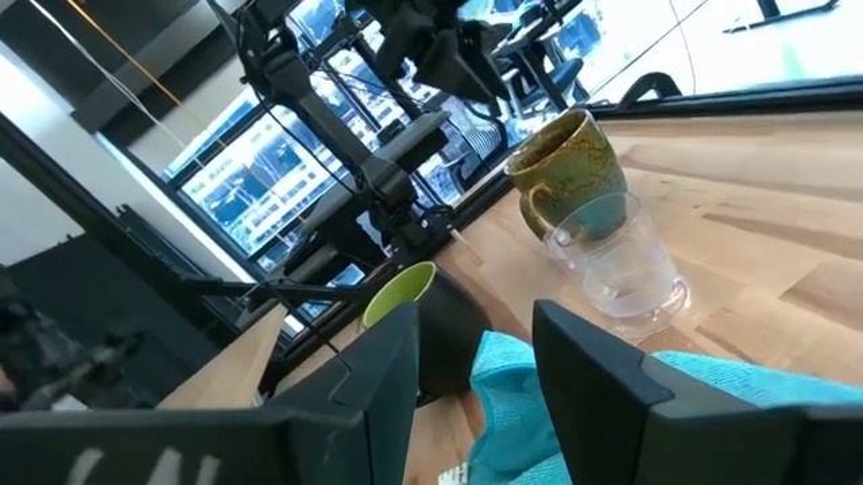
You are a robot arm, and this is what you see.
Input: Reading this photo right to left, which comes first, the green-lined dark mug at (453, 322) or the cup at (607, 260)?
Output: The cup
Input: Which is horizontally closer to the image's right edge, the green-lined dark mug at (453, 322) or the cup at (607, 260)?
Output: The cup
